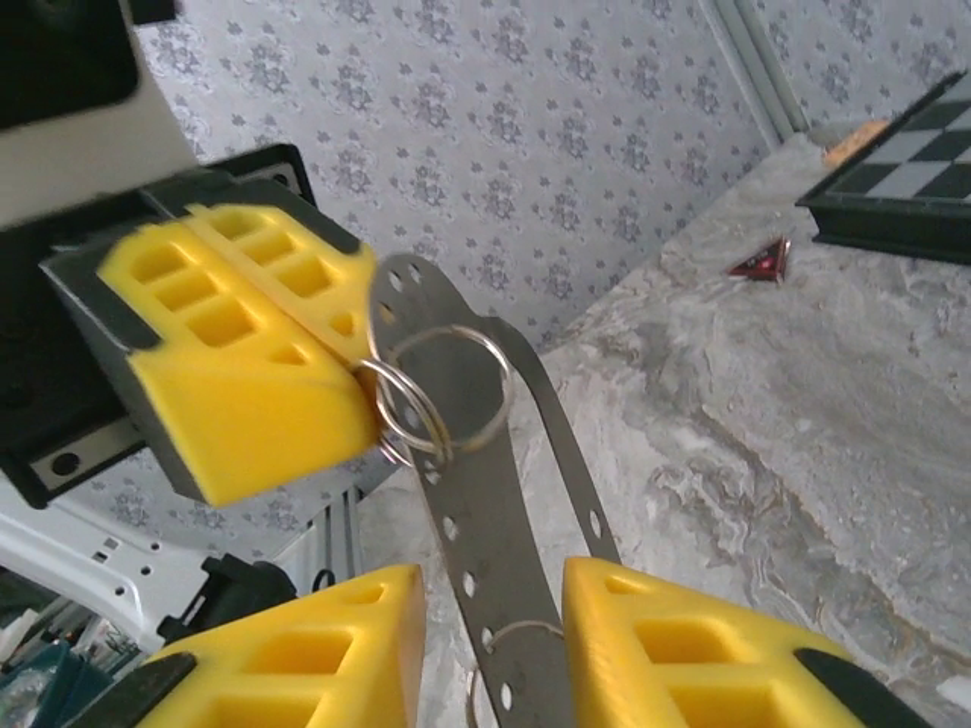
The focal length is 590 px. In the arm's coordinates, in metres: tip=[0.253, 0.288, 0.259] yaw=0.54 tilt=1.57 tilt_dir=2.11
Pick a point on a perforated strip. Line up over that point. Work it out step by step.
Perforated strip: pixel (471, 561)
Spot straight below the gripper: (538, 634)
Offset right in the image ≈ -0.004 m
Offset up in the image ≈ 0.007 m
Image right, in the arm's axes = (cos(yaw), sin(yaw)) = (cos(0.54), sin(0.54)) = (0.858, 0.514)
Image up, in the arm's axes = (-sin(yaw), cos(yaw)) = (-0.514, 0.858)
Move = offset right × image right + offset up × image up = -0.004 × (0.858, 0.514) + 0.007 × (-0.514, 0.858) = (-0.007, 0.004) m
Goal = tip + move = (0.253, 0.288) + (-0.007, 0.004) = (0.246, 0.292) m
Length of the move = √((-0.007)² + 0.004²) = 0.008 m
Already lined up (within 0.02 m)? 0.008 < 0.02, so yes
